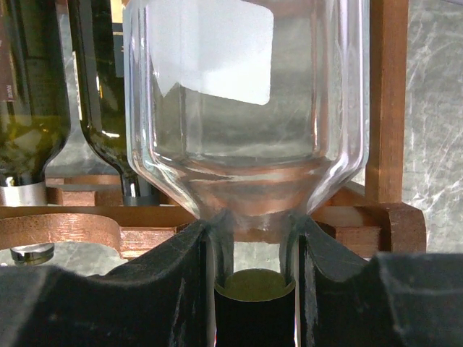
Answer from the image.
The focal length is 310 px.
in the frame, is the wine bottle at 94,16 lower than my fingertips no
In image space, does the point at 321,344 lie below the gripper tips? yes
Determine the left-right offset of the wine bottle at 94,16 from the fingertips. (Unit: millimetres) 107 mm to the left
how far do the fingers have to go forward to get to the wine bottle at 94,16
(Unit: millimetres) 120 mm
